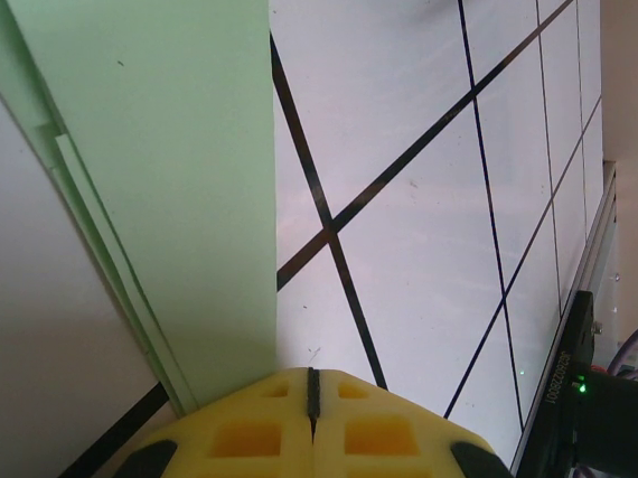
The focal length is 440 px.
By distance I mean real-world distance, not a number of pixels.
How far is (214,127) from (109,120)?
0.063 feet

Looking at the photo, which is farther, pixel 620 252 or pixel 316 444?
pixel 620 252

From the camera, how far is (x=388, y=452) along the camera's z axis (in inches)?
2.84

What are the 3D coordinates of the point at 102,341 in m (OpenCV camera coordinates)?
(-0.033, 0.015, 0.066)

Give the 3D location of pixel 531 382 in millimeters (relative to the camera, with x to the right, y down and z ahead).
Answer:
(128, 86, 270)

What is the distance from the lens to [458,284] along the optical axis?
0.170m

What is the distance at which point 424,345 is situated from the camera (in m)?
0.151

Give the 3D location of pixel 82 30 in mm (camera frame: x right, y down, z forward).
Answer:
(-33, -29, 59)

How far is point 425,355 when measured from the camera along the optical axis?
0.499 ft

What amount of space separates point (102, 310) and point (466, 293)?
0.144m

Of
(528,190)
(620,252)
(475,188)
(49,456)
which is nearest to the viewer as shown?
(49,456)

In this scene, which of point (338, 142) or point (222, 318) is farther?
point (338, 142)

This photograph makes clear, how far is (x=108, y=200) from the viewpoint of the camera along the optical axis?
64 mm

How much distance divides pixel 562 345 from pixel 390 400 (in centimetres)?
30.1

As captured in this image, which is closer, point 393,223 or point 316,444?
point 316,444

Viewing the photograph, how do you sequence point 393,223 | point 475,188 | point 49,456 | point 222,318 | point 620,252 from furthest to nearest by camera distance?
point 620,252, point 475,188, point 393,223, point 222,318, point 49,456

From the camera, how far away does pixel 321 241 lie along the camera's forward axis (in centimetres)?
10.4

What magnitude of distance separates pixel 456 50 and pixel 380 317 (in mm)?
97

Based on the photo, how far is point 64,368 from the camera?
0.202 feet

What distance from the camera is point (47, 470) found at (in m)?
0.061

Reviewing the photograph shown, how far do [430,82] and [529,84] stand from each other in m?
0.115

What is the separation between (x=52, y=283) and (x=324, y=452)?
44 millimetres

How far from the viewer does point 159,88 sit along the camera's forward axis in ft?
0.227
